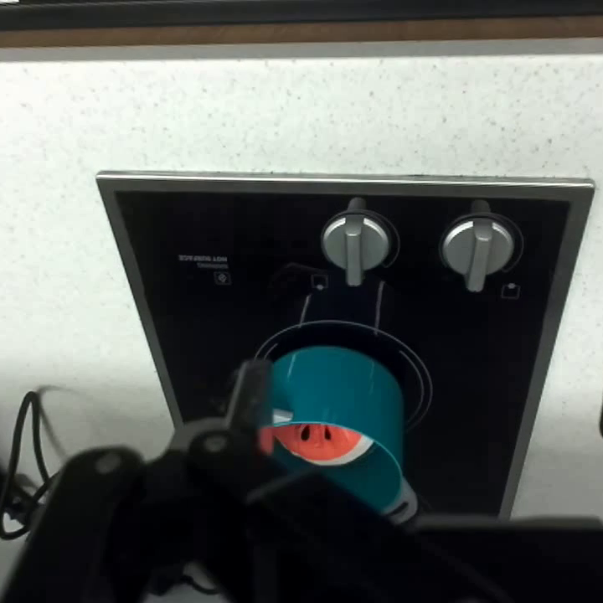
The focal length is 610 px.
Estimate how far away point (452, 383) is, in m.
0.465
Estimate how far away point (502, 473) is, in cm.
52.7
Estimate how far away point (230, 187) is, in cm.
37.7
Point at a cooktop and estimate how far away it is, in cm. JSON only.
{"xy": [401, 269], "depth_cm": 40.0}
